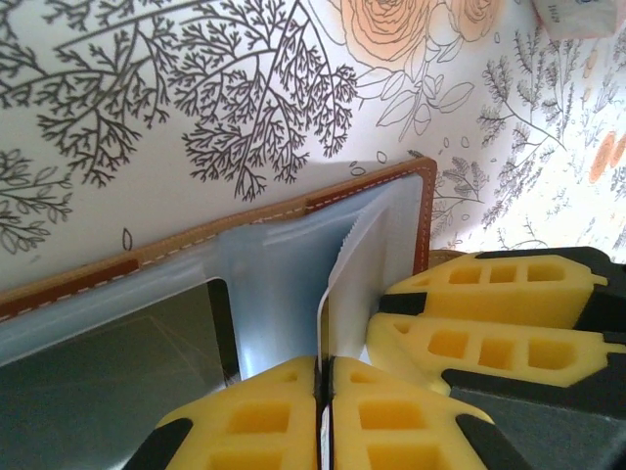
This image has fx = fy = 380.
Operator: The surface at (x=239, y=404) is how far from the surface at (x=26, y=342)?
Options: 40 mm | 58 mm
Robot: 40 mm
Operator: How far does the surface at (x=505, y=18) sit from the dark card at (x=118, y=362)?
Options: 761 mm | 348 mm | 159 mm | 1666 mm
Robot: 159 mm
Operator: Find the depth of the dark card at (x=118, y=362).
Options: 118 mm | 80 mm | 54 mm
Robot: 80 mm
